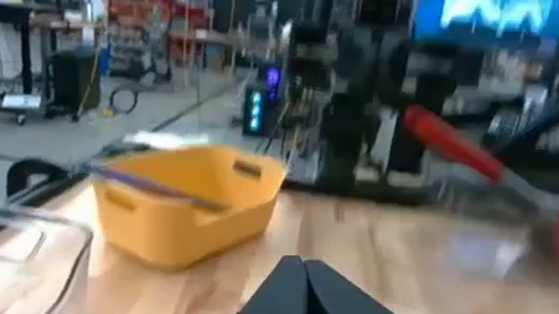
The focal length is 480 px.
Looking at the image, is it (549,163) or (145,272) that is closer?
(145,272)

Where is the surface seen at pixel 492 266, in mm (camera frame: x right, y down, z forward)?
(275, 142, 615)

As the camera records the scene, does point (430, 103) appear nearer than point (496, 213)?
Yes

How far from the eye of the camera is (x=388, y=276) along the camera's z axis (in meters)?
0.56

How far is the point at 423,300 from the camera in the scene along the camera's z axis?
1.684ft

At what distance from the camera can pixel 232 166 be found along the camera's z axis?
637mm

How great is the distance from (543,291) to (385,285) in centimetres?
19.4

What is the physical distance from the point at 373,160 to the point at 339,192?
0.243ft

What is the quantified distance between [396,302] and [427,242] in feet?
0.62

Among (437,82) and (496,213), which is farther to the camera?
(496,213)

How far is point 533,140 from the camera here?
0.73 metres

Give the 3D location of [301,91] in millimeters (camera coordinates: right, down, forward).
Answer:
(26, -77, 579)

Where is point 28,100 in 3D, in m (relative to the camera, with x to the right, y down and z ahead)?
(-2.016, -0.452, 3.757)

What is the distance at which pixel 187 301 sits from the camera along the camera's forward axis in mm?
462

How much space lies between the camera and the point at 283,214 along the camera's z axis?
2.337ft

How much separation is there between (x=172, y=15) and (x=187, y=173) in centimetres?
389.2

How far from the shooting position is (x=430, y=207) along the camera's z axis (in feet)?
2.56

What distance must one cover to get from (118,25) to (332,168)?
3972mm

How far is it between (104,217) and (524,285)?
0.49 m

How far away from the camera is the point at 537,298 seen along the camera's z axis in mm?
544

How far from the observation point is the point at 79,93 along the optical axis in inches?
149.80
